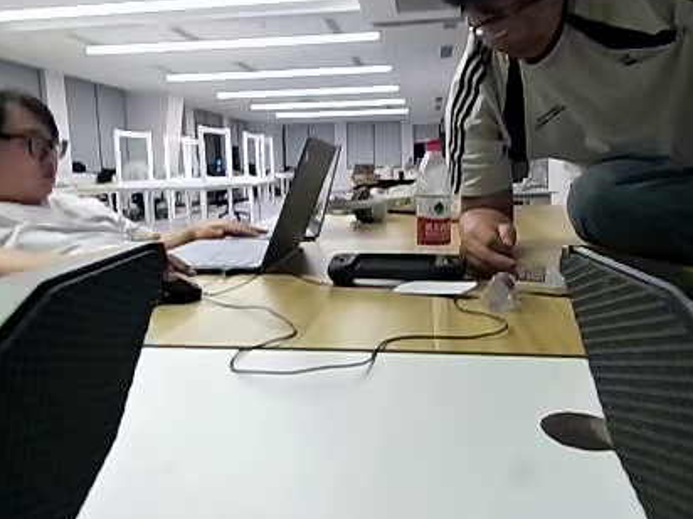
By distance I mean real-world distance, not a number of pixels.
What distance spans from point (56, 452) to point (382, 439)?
28.0 cm

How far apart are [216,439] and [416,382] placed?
0.155m

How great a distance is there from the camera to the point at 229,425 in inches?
13.98

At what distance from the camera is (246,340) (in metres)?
0.524

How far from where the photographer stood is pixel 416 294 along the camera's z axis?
671 millimetres

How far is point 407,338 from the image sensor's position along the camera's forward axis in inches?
19.87

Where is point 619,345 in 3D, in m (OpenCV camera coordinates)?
(0.042, 0.013, 0.077)

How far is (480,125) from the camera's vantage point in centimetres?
98.0

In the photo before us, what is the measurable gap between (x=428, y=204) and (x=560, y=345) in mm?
449

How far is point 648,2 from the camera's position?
31.05 inches

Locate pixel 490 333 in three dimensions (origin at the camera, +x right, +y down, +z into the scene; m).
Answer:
(0.143, 0.073, 0.501)

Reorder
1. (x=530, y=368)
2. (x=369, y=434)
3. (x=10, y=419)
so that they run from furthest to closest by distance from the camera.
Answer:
1. (x=530, y=368)
2. (x=369, y=434)
3. (x=10, y=419)

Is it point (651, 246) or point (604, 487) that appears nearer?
point (604, 487)

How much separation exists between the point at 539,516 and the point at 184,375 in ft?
0.987

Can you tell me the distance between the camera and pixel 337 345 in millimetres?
496

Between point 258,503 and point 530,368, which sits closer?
point 258,503

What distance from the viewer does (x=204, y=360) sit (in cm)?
47.2

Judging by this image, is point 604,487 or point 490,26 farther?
point 490,26

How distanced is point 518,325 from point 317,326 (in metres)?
0.214

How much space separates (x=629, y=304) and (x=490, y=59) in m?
0.990

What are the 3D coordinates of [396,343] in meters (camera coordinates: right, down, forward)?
(0.048, 0.081, 0.495)

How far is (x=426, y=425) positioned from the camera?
0.341m

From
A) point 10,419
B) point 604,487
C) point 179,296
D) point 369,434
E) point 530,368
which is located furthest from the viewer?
point 179,296
